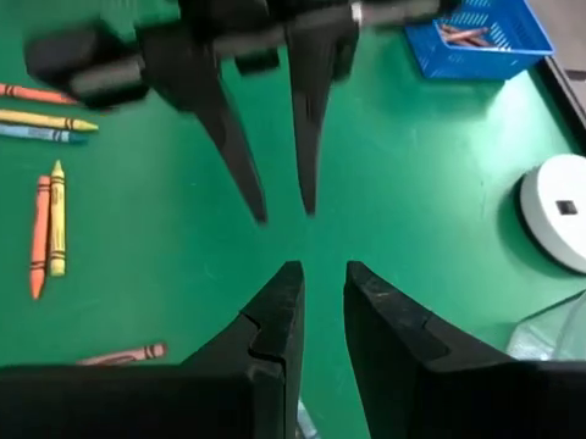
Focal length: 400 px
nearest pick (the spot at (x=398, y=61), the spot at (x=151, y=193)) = the spot at (x=151, y=193)
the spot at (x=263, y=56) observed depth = 19 centimeters
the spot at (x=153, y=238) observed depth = 30 centimeters
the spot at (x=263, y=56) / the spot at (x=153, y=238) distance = 17 centimeters
